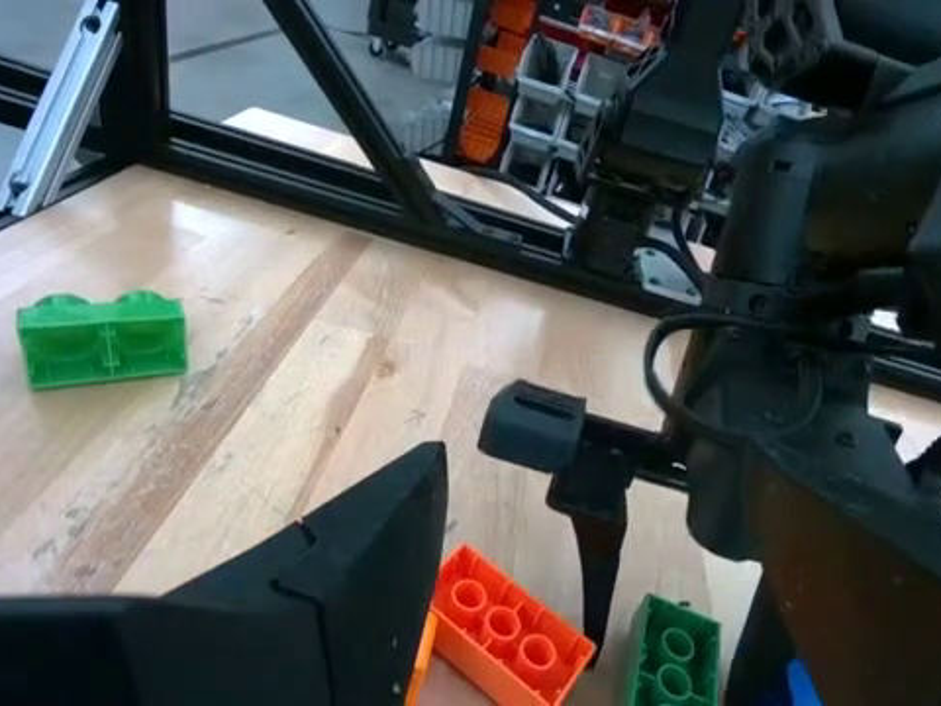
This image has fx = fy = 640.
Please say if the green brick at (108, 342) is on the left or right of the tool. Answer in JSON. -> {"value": "left"}
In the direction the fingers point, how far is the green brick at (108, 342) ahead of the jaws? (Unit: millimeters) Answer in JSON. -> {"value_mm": 173}
